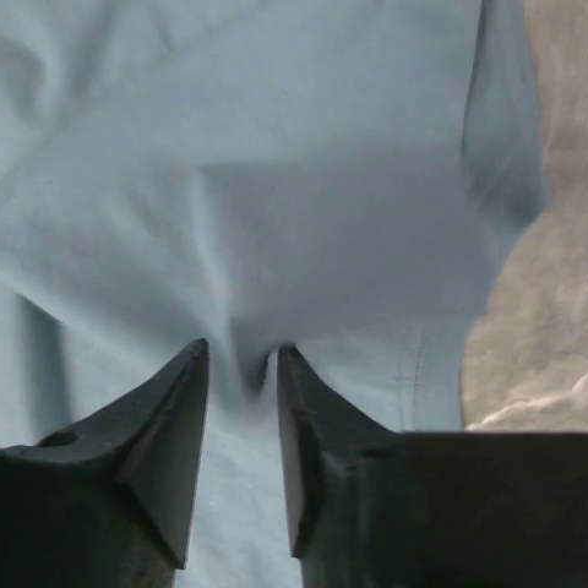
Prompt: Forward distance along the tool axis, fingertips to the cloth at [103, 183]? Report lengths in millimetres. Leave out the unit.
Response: 89

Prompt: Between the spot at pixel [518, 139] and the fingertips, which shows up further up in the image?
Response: the spot at pixel [518, 139]

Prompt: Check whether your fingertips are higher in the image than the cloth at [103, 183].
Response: no

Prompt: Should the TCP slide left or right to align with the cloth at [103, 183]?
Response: left

